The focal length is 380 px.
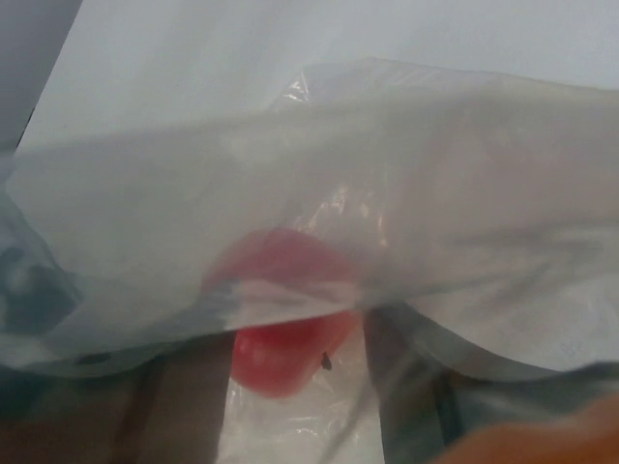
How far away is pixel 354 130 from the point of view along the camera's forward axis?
221mm

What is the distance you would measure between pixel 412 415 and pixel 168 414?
52mm

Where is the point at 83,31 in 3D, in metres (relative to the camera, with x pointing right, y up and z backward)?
(-0.228, 0.206, -0.379)

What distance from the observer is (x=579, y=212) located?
0.164 metres

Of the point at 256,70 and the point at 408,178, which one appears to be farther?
the point at 256,70

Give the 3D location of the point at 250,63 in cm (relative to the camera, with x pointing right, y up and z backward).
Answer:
(-4.2, 12.3, -26.9)

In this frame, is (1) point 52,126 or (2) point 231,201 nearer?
(2) point 231,201

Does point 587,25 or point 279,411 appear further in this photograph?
point 279,411

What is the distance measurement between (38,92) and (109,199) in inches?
11.37

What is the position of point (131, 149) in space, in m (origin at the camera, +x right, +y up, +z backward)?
(-0.148, 0.072, -0.313)

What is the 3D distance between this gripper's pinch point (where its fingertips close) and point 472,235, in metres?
0.090

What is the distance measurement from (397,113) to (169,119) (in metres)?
0.188

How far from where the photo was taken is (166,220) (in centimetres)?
26.1

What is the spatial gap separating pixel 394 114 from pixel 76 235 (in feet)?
0.756

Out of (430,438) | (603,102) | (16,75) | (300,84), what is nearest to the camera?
(430,438)

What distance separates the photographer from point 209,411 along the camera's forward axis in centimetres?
10.5

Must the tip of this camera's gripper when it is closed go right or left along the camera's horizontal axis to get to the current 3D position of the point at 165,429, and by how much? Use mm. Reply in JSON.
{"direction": "left", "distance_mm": 24}

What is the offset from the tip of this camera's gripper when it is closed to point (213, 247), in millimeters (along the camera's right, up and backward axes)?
(-60, 12, -104)

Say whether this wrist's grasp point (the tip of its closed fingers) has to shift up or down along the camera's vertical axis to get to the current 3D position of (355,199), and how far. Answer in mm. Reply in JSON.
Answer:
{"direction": "up", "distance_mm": 40}

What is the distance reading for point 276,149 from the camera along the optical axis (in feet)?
0.806

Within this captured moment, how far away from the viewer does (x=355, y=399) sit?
20.3 centimetres

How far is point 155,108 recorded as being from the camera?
12.34 inches

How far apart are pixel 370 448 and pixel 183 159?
0.747 feet

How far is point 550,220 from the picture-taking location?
6.60 inches

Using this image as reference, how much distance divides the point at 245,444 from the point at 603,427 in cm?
23.6

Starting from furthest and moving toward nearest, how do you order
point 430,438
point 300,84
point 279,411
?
point 300,84 > point 279,411 > point 430,438

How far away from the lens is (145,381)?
63 millimetres
